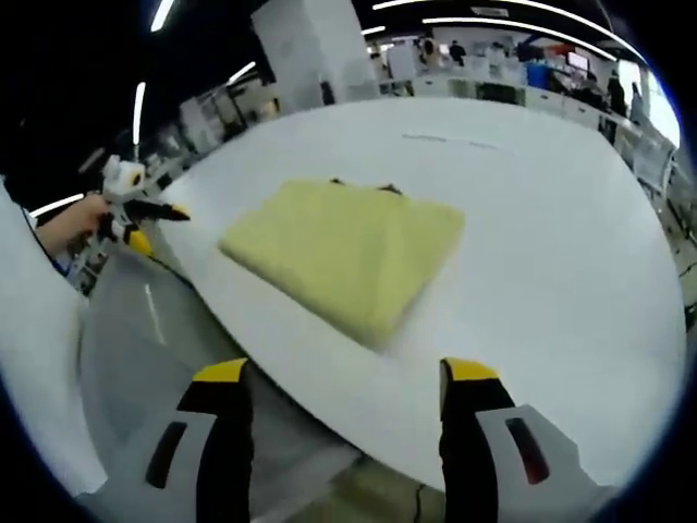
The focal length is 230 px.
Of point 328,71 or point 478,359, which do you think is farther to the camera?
point 328,71

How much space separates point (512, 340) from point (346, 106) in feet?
4.29

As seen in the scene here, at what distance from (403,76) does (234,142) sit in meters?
1.85

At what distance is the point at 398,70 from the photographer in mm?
1792

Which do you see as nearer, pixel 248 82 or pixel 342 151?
pixel 342 151

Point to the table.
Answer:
[566, 250]

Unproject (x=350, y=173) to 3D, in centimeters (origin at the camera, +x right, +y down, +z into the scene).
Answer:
(0.9, -17.5, 43.9)

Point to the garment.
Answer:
(349, 250)

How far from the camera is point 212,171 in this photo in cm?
93.5

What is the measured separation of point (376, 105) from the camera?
91.3cm

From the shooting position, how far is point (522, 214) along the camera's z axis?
0.809 ft

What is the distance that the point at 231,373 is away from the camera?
3.32 inches

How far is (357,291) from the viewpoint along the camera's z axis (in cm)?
22.4

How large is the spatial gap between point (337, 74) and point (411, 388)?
3.08 m

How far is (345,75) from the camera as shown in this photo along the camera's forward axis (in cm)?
218.3

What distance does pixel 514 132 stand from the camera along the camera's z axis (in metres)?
0.43

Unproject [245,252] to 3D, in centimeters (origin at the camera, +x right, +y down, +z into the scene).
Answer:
(-15.4, -1.5, 33.5)

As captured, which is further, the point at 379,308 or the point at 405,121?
the point at 405,121

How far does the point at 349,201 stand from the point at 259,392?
0.29m
